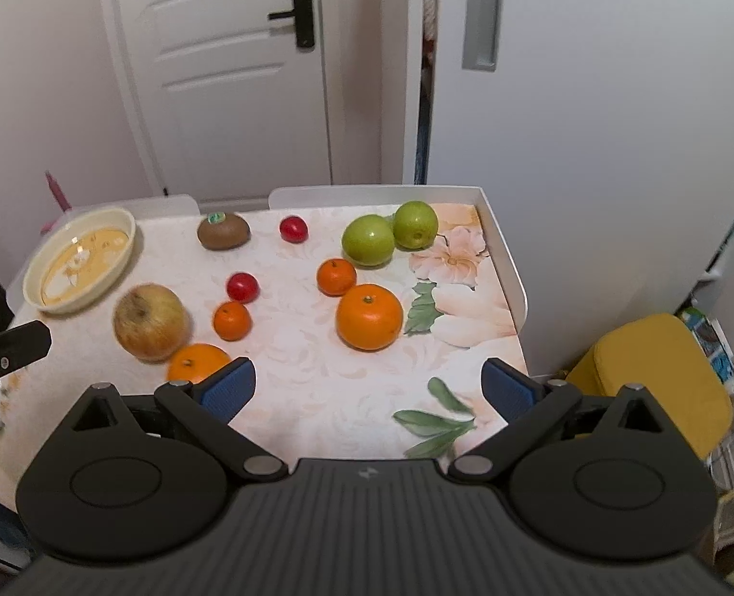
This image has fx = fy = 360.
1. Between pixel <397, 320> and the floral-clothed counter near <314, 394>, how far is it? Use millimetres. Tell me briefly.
Around 91mm.
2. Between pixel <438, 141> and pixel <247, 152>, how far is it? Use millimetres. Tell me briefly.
Around 1019mm.
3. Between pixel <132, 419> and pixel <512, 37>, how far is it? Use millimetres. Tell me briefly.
Around 487mm.
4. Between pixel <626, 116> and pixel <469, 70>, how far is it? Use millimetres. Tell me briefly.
Around 269mm.
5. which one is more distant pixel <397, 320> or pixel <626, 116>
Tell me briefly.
Pixel <626, 116> is farther.
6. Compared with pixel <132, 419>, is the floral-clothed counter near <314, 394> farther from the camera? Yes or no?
Yes.
